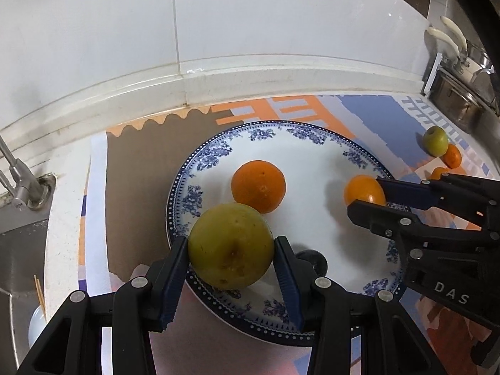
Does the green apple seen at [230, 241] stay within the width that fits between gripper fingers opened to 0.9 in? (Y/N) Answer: N.
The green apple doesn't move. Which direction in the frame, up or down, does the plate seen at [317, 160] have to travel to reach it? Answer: Down.
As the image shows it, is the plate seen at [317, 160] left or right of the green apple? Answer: Right.
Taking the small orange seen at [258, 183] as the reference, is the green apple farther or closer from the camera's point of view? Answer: Closer.
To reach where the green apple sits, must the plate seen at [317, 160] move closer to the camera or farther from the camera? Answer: Closer.
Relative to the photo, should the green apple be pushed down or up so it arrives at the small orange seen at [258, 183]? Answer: Up.
